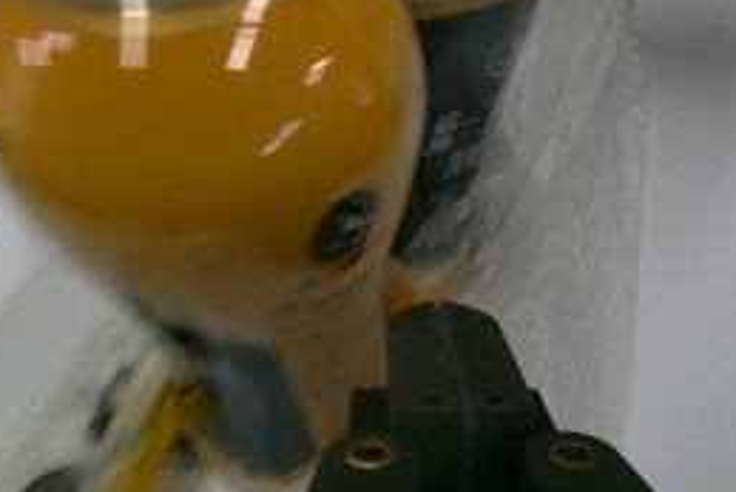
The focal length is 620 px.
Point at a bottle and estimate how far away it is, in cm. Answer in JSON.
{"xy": [200, 100], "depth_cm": 7.0}
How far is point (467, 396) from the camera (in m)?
0.083
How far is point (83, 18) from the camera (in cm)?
6.8
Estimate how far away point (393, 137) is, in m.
0.083
